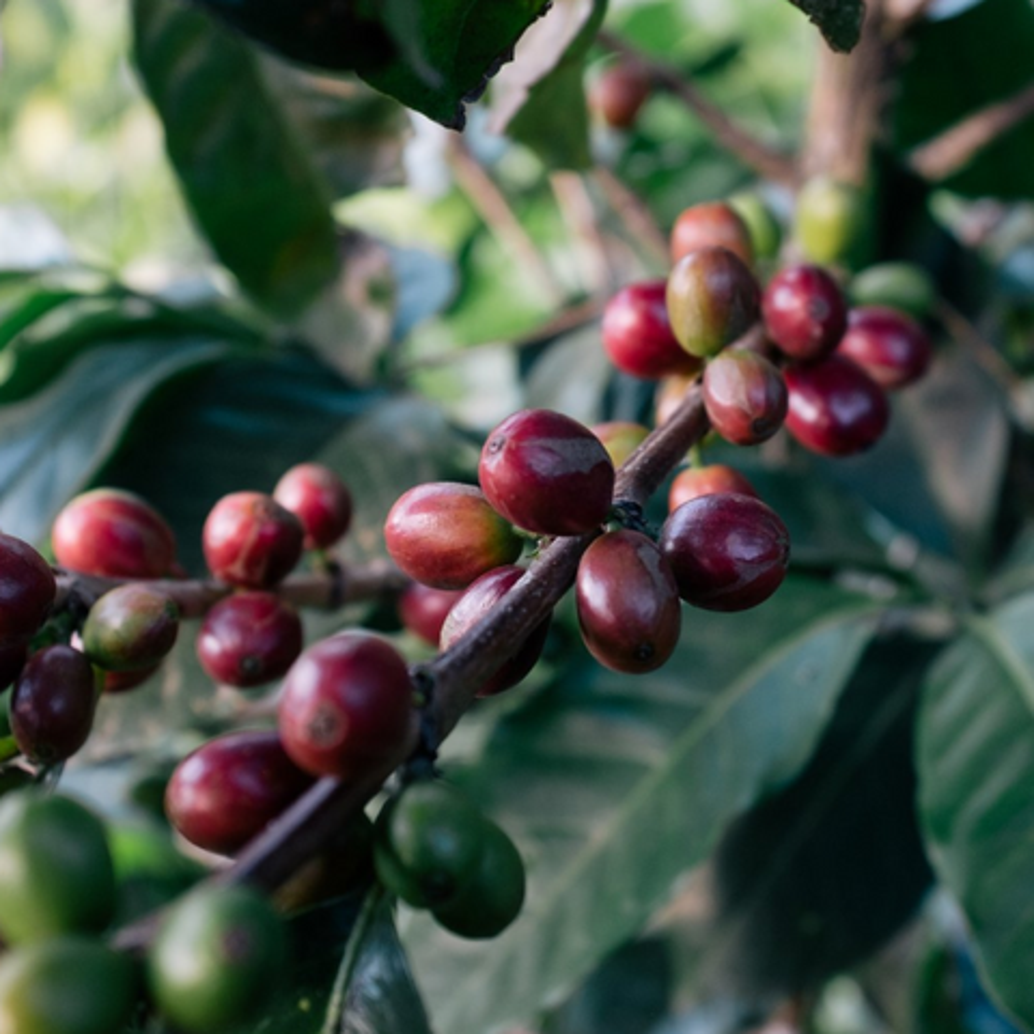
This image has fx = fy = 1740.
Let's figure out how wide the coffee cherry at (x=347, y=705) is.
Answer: 1.4 cm
